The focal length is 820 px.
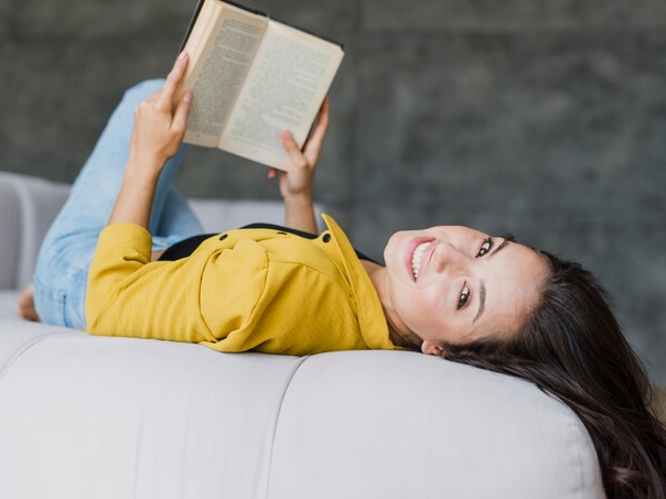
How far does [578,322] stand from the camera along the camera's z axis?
1145mm

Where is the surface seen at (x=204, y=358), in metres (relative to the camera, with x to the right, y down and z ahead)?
(-0.16, 0.13, 0.99)

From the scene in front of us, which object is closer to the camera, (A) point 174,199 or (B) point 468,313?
(B) point 468,313

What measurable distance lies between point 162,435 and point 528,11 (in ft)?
8.69

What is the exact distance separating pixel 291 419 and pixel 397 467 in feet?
0.42

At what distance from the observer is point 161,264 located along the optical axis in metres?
1.25

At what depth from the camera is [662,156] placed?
10.0ft

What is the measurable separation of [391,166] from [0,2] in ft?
6.05

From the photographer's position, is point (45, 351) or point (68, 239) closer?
point (45, 351)

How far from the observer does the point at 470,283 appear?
1211 mm

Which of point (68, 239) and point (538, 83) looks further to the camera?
point (538, 83)

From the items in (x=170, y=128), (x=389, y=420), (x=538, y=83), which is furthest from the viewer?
(x=538, y=83)

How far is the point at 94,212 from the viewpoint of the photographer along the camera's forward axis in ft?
5.69

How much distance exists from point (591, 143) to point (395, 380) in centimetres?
243

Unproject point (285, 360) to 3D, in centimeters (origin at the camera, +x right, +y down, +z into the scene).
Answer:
(-6, 14, 103)

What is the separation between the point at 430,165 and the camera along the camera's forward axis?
126 inches

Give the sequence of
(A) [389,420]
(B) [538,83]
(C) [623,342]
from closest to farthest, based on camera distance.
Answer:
(A) [389,420] < (C) [623,342] < (B) [538,83]

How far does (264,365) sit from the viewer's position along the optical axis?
3.29ft

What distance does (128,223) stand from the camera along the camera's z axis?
1.39 m

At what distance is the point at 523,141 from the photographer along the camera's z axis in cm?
314

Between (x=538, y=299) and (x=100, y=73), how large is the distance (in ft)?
8.99

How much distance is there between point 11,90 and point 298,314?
9.39 feet

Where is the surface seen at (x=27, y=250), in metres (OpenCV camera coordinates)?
(-0.91, 0.00, 2.44)
